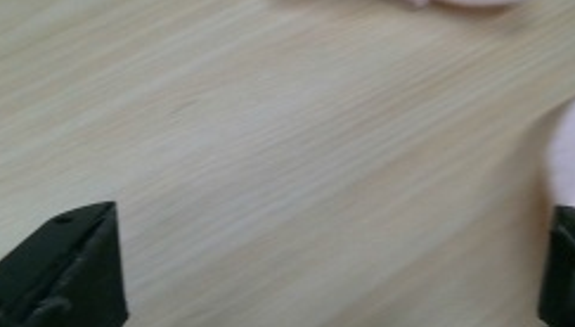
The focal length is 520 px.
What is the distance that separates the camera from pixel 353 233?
0.14m

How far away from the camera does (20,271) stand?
2.79 inches

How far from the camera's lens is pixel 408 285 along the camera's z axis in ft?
0.44

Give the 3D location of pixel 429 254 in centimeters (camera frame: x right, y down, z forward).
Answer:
(3.9, 2.5, 14.1)

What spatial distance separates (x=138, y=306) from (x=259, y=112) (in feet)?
0.21

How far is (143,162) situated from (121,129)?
1.2cm

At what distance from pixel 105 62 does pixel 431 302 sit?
0.382ft

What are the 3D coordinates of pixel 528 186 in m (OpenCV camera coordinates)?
(0.074, 0.007, 0.157)

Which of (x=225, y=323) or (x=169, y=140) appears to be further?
(x=169, y=140)

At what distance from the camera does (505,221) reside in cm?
14.9

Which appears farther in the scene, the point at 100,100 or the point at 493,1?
the point at 493,1

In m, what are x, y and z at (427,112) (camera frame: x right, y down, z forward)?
(0.044, -0.016, 0.164)

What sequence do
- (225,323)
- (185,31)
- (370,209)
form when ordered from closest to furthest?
1. (225,323)
2. (370,209)
3. (185,31)

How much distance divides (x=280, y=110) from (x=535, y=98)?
0.287 ft

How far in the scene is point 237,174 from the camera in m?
0.14

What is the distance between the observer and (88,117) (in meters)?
0.15

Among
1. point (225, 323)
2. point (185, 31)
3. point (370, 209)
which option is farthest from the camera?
point (185, 31)

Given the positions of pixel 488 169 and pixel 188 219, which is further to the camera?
pixel 488 169

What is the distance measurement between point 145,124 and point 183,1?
4.8 centimetres

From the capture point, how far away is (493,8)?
0.630ft

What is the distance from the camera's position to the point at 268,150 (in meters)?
0.15

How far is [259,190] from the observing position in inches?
5.62

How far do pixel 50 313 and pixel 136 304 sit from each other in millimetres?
57
